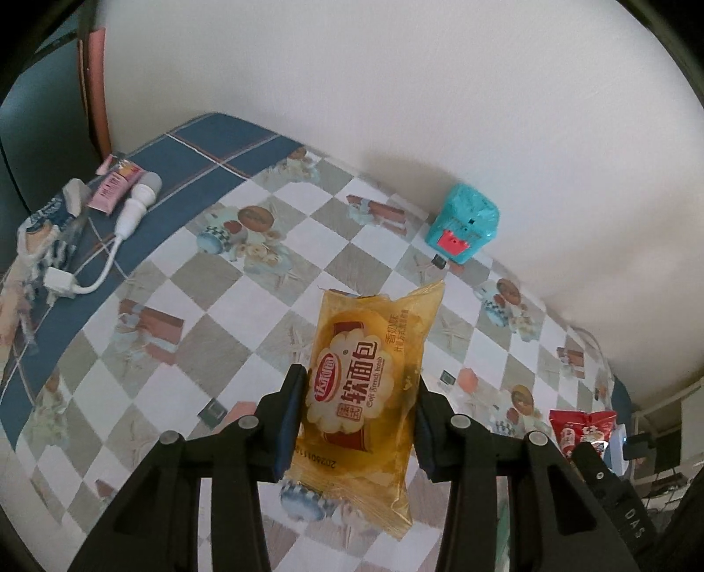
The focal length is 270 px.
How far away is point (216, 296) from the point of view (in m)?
0.261

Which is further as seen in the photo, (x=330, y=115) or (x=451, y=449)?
(x=330, y=115)

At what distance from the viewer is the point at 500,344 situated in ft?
1.085

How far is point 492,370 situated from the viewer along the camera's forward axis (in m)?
0.307

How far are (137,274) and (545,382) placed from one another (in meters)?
0.576

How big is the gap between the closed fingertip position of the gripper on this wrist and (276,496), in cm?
16.1

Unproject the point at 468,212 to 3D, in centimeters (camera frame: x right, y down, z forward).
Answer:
(15.2, -11.6, 31.2)

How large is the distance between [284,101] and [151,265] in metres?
0.368

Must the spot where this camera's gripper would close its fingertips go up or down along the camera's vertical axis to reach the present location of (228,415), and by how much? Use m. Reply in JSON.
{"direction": "down", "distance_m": 0.067}

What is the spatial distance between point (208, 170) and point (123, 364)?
310 mm

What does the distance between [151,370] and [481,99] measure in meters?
0.500

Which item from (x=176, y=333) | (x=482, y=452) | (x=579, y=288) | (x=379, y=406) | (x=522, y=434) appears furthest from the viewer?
(x=579, y=288)

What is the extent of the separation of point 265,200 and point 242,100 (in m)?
0.302

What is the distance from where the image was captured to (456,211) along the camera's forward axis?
1.017 ft

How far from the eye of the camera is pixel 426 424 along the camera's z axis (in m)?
0.080

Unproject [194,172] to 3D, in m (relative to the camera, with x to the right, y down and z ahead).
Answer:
(-0.246, -0.205, 0.339)

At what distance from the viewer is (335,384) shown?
94 mm

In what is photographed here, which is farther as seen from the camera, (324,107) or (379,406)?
(324,107)

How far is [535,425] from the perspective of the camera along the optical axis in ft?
0.928

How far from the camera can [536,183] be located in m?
0.290

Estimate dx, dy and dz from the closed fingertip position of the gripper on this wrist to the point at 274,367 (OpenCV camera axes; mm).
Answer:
(-72, 27, 114)

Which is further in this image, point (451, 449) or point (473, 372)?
point (473, 372)

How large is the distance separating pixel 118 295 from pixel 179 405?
0.151 meters

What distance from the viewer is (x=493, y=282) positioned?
15.16 inches

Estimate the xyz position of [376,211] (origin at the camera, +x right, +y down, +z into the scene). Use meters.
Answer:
(0.039, -0.135, 0.388)

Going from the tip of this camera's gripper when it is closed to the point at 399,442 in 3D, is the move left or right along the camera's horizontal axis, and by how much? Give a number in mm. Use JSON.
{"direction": "right", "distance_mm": 17}

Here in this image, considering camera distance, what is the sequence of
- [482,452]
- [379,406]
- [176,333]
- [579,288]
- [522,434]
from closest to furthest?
[482,452] < [379,406] < [176,333] < [522,434] < [579,288]
